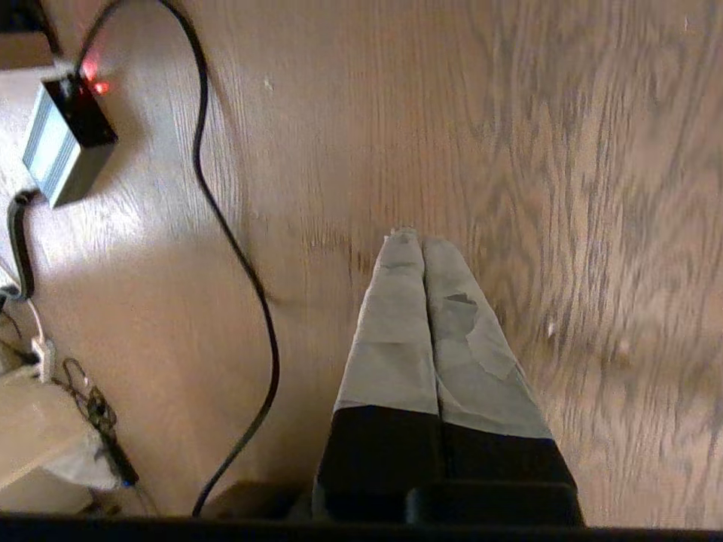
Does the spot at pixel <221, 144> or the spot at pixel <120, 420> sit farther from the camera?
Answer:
the spot at pixel <120, 420>
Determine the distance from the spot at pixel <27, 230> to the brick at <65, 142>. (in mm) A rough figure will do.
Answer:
approximately 527 mm
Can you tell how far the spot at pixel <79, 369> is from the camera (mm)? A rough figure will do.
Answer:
approximately 1227 mm
